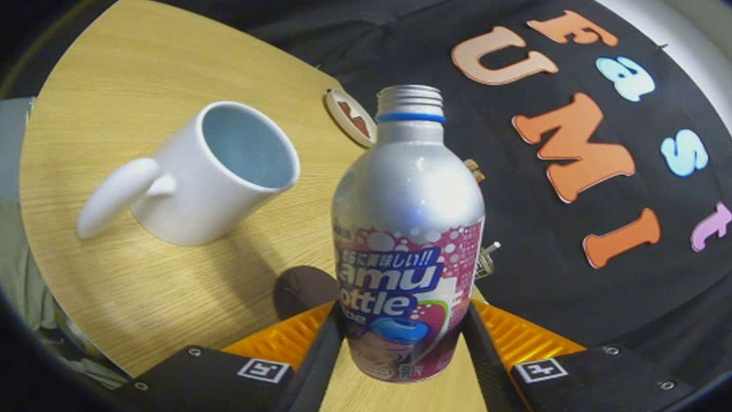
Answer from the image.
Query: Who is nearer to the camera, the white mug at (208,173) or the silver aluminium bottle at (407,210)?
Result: the silver aluminium bottle
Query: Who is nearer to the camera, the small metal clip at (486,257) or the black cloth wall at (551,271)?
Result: the small metal clip
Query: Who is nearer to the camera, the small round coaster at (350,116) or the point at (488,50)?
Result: the small round coaster at (350,116)
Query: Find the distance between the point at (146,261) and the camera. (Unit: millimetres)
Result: about 148 mm
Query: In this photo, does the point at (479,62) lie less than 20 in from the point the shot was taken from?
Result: no
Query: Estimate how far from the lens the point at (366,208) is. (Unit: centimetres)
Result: about 10.6 cm
